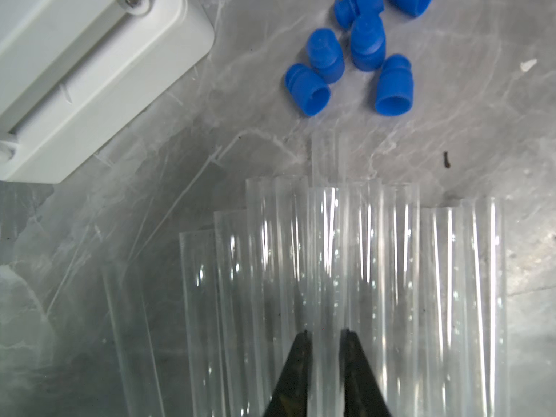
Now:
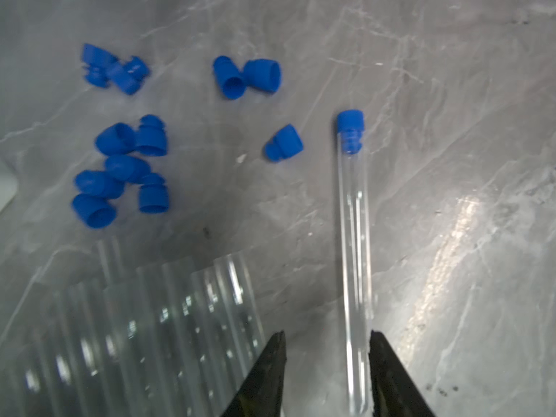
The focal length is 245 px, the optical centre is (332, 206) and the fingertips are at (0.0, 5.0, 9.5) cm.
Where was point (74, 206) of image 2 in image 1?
[287, 78]
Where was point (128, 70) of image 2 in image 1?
out of view
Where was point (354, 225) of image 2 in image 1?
out of view
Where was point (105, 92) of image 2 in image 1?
out of view
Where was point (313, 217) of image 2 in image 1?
out of view
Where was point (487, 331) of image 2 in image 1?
out of view
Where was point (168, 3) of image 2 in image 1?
out of view
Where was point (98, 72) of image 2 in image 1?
out of view
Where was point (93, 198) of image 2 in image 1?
[314, 72]
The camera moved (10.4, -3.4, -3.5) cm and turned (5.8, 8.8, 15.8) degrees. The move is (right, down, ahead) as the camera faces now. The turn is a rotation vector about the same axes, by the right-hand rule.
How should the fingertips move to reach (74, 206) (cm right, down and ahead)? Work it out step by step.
In image 1: (287, 78)
Lens distortion: small
Corrected for the turn = (287, 78) rotated by (-5.8, -8.8, -15.8) degrees = (219, 124)
Disparity in x = 219 - 74 = 145 px
Pixels from centre = 219 - 332 = -113 px
Depth = (focal length * move right - pixels from centre * move ahead) / disparity = (245 * 10.4 - (-113) * (-3.5)) / 145 = (2548 - 395.5) / 145 = 2152.5 / 145 = 14.8 cm
Right of the camera = (x - centre x) * depth / focal length = (74 - 332) * 14.8 / 245 = -15.6 cm
Down from the camera = (y - centre y) * depth / focal length = (206 - 206) * 14.8 / 245 = 0.0 cm
Offset = (right, down, depth) - fingertips = (-15.6, 0.0, 14.8) - (0.0, 5.0, 9.5) = (-15.6, -5.0, 5.3) cm
Between the fingers? no
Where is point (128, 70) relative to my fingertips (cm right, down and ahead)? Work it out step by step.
In image 1: out of view, so can't triangulate
Depth by eye ~ 14.7 cm
Right of the camera ~ -12.3 cm
Down from the camera ~ -7.7 cm
Offset = (right, down, depth) - fingertips = (-12.3, -7.7, 14.7) - (0.0, 5.0, 9.5) = (-12.3, -12.7, 5.2) cm
Between the fingers? no
